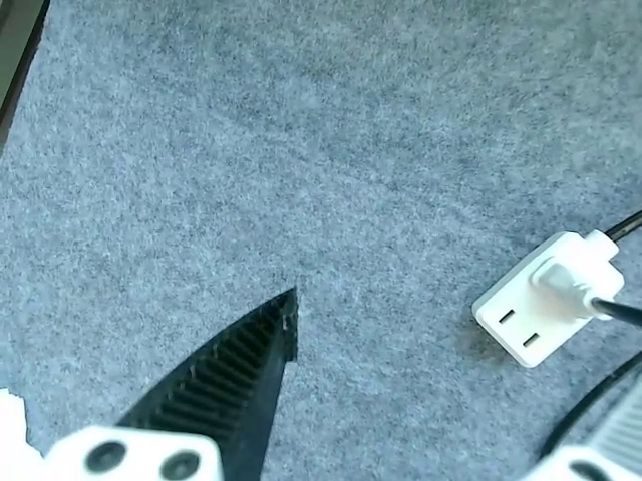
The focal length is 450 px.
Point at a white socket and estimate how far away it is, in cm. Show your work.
Location: (542, 302)
Edges: (499, 341), (611, 240)
Size in pixels = √((611 - 499)² + (341 - 240)²) = 151 px
Actual size ≈ 5.6 cm
Depth = focal length × actual size / size in pixels = 450 × 5.6 / 151 = 16.7 cm
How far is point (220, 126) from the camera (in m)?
0.223
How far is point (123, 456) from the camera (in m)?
0.072
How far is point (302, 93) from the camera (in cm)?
21.3
